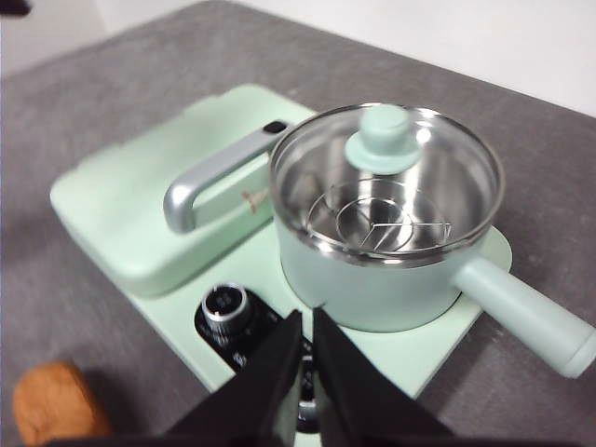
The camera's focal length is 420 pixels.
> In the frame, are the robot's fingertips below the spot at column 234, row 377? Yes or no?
No
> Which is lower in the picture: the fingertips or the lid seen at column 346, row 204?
The fingertips
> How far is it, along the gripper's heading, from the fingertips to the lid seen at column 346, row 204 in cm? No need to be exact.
~23 cm
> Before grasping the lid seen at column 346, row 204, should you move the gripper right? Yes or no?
Yes
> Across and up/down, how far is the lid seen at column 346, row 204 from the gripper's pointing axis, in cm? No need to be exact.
Right 3 cm; down 4 cm
